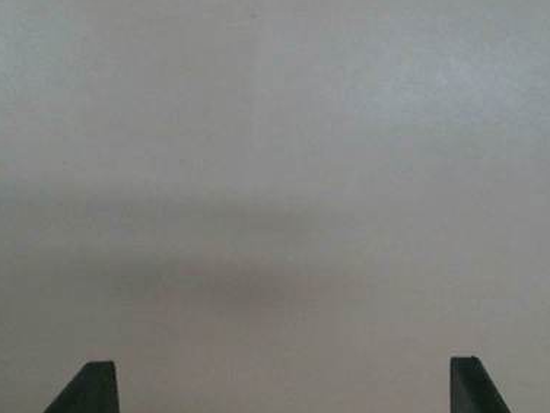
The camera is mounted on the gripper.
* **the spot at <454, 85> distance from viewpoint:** 0.583 metres
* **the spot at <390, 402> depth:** 0.642 metres
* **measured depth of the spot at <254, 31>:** 0.603 metres
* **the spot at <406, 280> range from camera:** 0.620 metres
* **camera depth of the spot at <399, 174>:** 0.604 metres
